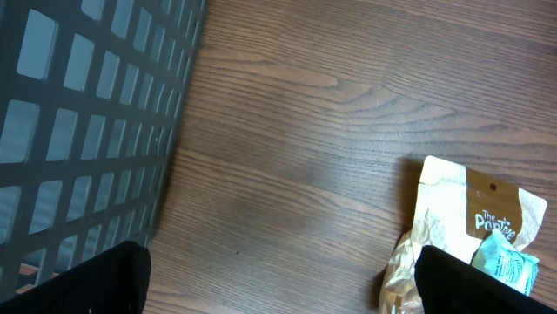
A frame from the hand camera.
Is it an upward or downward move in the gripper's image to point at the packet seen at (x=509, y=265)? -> The gripper should go down.
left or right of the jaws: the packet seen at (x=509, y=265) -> For the packet seen at (x=509, y=265), it's right.
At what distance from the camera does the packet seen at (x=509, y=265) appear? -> Around 23.6 cm.
